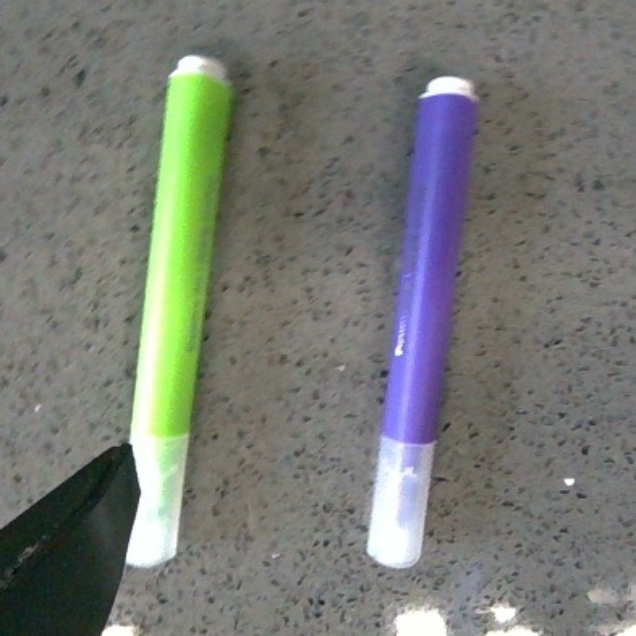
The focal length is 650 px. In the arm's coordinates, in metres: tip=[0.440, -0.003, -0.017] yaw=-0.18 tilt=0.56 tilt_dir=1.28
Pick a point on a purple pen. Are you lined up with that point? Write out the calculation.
Purple pen: pixel (447, 118)
Going straight down, the gripper lands at: (340, 422)
Offset right in the image ~ 0.024 m
Offset up in the image ~ 0.081 m
Image right, in the arm's axes = (cos(yaw), sin(yaw)) = (cos(-0.18), sin(-0.18)) = (0.984, -0.179)
Image up, in the arm's axes = (-sin(yaw), cos(yaw)) = (0.179, 0.984)
Move = offset right * image right + offset up * image up = 0.024 * (0.984, -0.179) + 0.081 * (0.179, 0.984) = (0.038, 0.075) m
New position = tip + move = (0.440, -0.003) + (0.038, 0.075) = (0.478, 0.072) m
Distance to move = sqrt(0.038**2 + 0.075**2) = 0.084 m
Lined up (within 0.02 m)? 0.084 >= 0.02, so no
